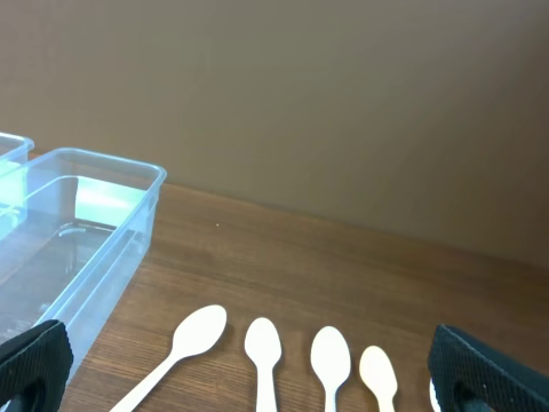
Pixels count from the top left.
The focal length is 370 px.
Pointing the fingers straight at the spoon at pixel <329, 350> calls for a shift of 7.4cm to the right and 19.5cm down.
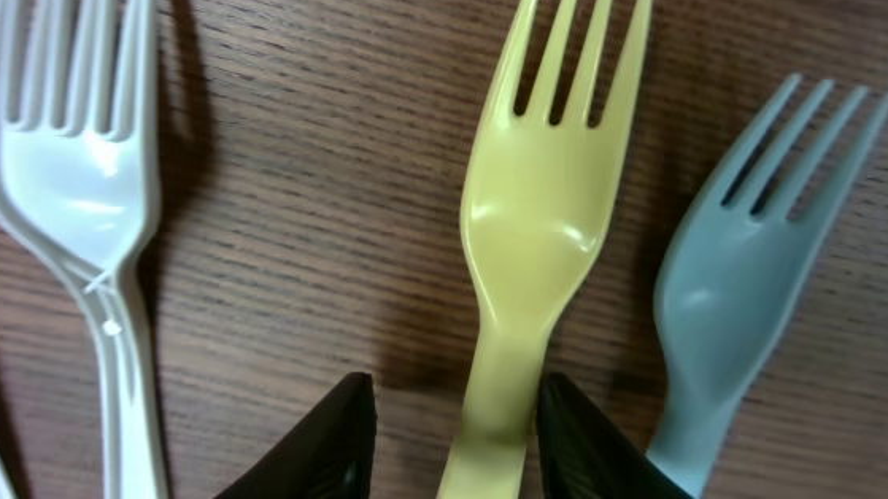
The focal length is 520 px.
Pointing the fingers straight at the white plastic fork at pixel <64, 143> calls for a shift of 6.4cm to the left and 4.6cm up.
